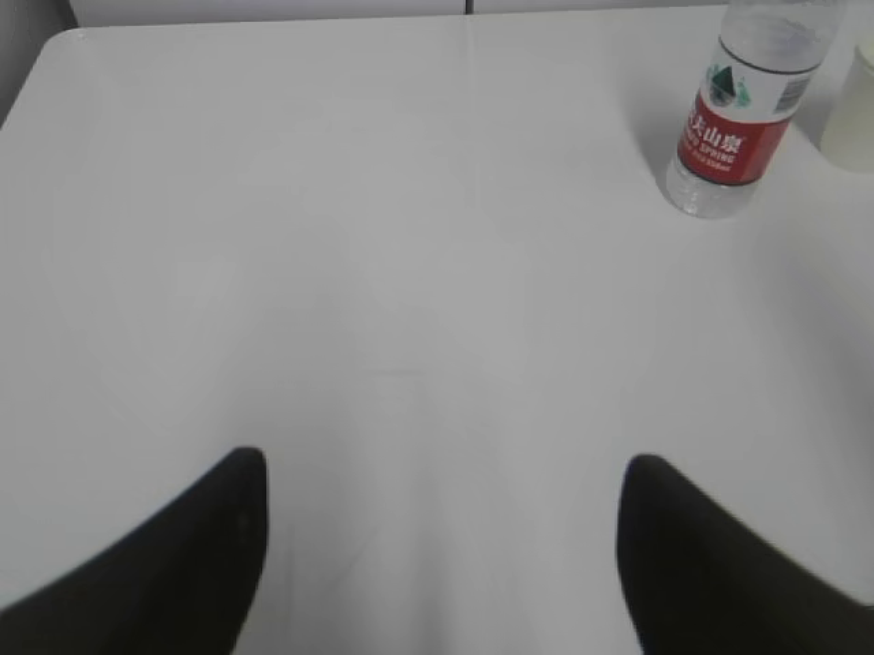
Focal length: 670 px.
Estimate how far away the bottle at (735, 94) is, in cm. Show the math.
Real size ≈ 5.8 cm
Edges: (702, 81), (791, 117)
Size in pixels = sqrt((791 - 702)^2 + (117 - 81)^2) = 96 px
Depth = focal length * real size / size in pixels = 670 * 5.8 / 96 = 40.5 cm
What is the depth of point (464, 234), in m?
0.47
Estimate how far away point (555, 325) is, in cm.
41.7
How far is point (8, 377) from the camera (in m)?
0.39
